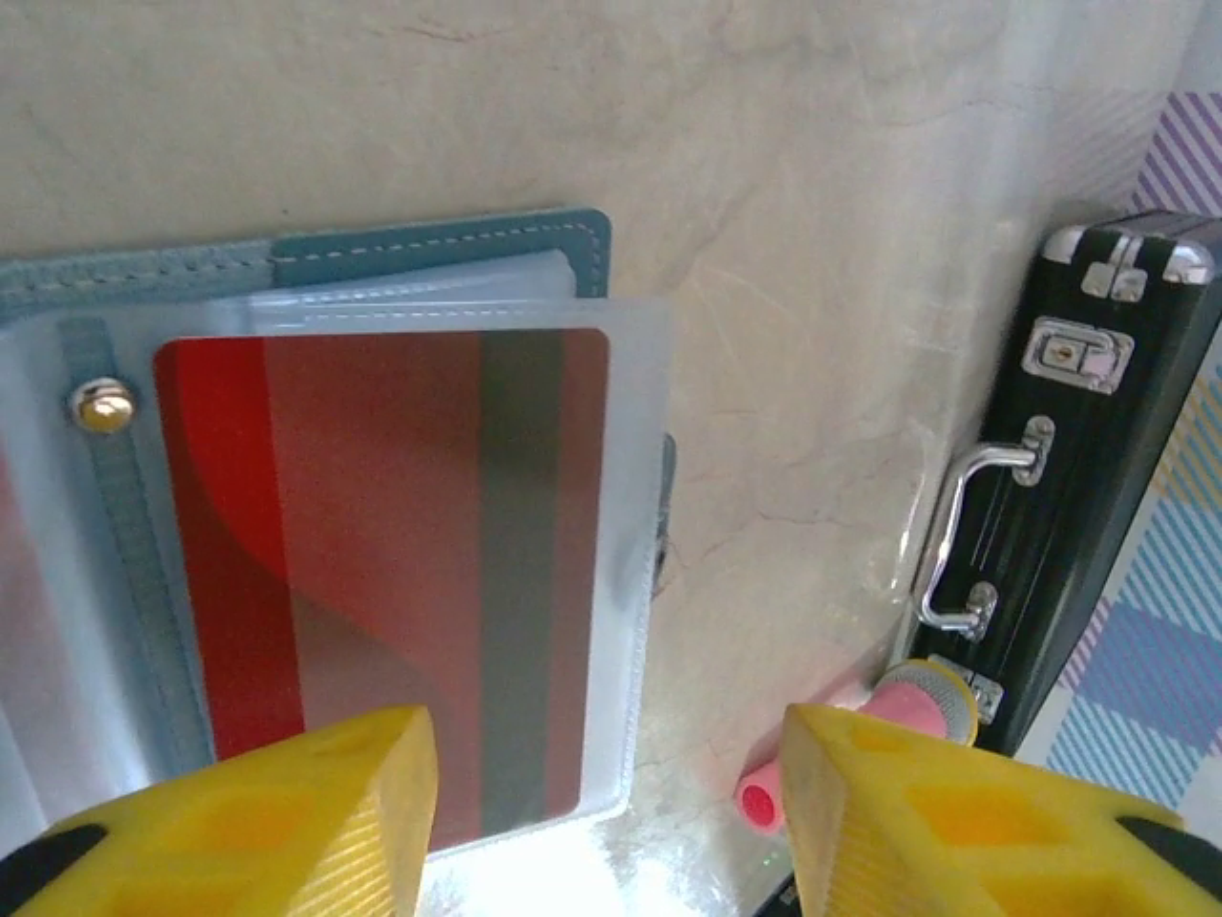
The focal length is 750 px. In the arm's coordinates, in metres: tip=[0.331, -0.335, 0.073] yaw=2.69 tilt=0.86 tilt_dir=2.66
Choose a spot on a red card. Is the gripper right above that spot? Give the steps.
Red card: at (384, 575)
Going straight down, the gripper lands at: (461, 647)
Offset right in the picture ≈ -0.007 m
Offset up in the picture ≈ 0.014 m
Picture right, in the arm's axes = (cos(yaw), sin(yaw)) = (cos(2.69), sin(2.69)) = (-0.900, 0.436)
Picture up, in the arm's axes = (-sin(yaw), cos(yaw)) = (-0.436, -0.900)
Move = offset right × picture right + offset up × picture up = -0.007 × (-0.900, 0.436) + 0.014 × (-0.436, -0.900) = (0.000, -0.016) m
Goal = tip + move = (0.331, -0.335) + (0.000, -0.016) = (0.331, -0.351) m
Length of the move = √(0.000² + (-0.016)²) = 0.016 m
Lined up (within 0.02 m)? 0.016 < 0.02, so yes
